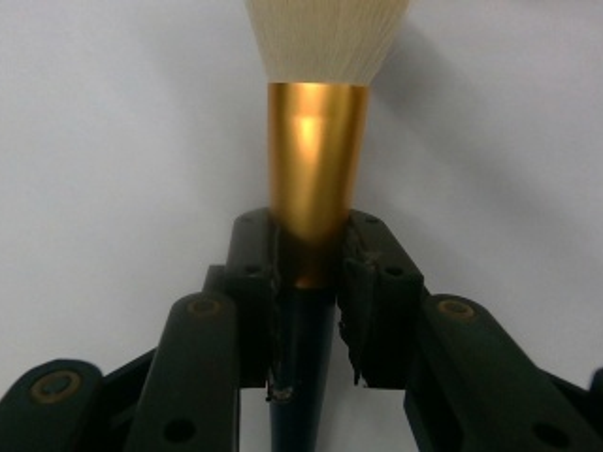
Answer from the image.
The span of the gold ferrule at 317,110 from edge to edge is 0.016 m.
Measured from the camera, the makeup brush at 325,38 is 0.070 m away.
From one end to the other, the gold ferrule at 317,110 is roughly 0.040 m.
